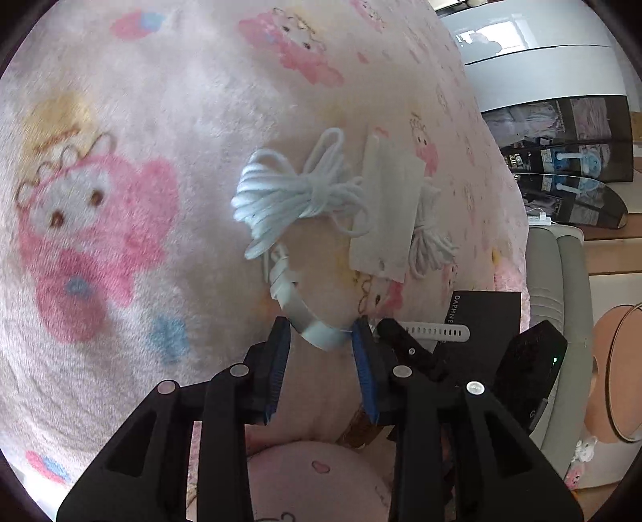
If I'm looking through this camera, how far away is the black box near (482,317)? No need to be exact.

Approx. 275 mm

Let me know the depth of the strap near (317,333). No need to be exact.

Approx. 127 mm

